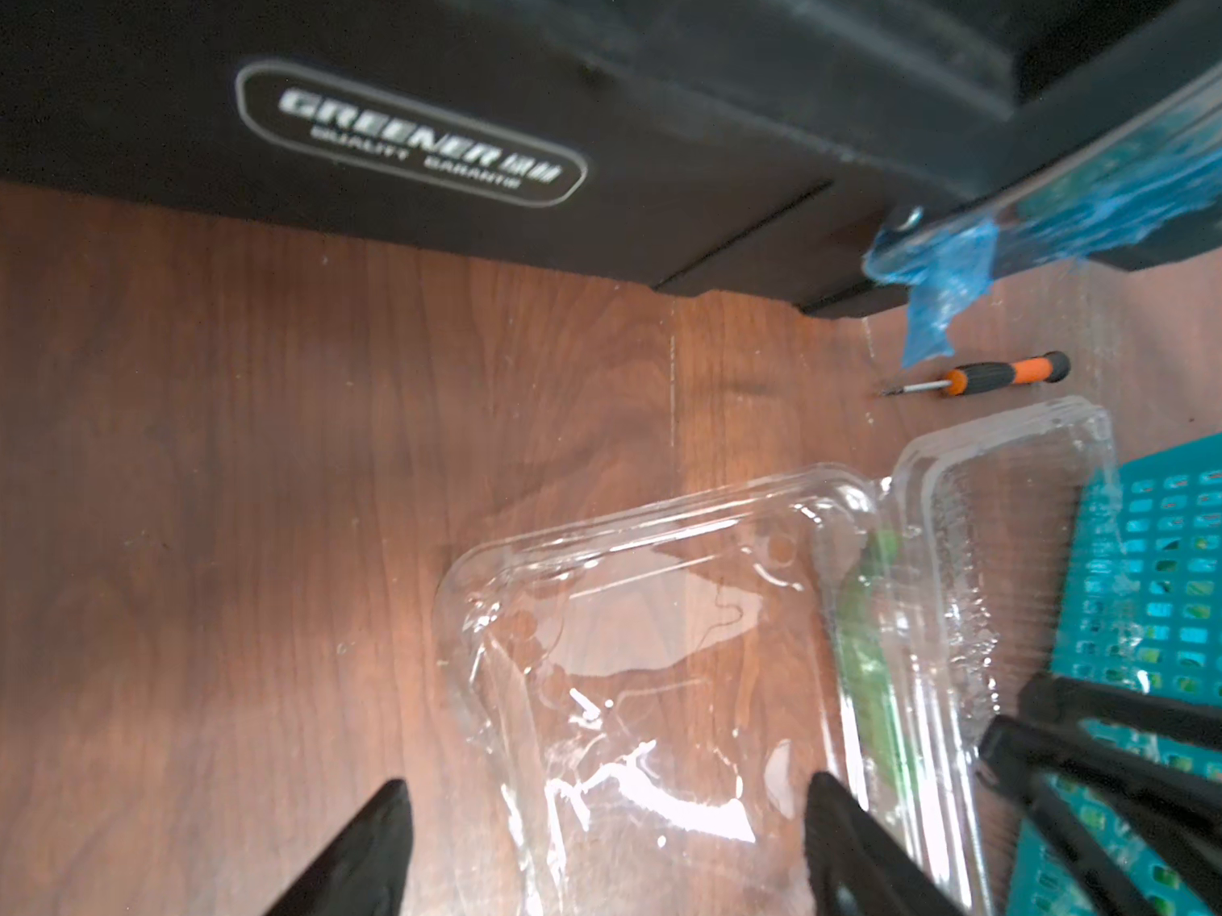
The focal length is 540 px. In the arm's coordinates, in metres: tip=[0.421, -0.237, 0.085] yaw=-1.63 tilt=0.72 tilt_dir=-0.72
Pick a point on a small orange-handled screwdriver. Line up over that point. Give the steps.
Small orange-handled screwdriver: at (973, 378)
Where the gripper would land: (505, 681)
Error right in the image ≈ 0.218 m
Error up in the image ≈ 0.104 m
Image right, in the arm's axes = (cos(yaw), sin(yaw)) = (cos(-1.63), sin(-1.63)) = (-0.059, -0.998)
Image up, in the arm's axes = (-sin(yaw), cos(yaw)) = (0.998, -0.059)
Move = error right × image right + error up × image up = 0.218 × (-0.059, -0.998) + 0.104 × (0.998, -0.059) = (0.091, -0.224) m
Target = tip + move = (0.421, -0.237) + (0.091, -0.224) = (0.512, -0.461) m
Length of the move = √(0.091² + (-0.224)²) = 0.242 m
Lined up before the move (within 0.02 m)? 0.242 ≥ 0.02, so no
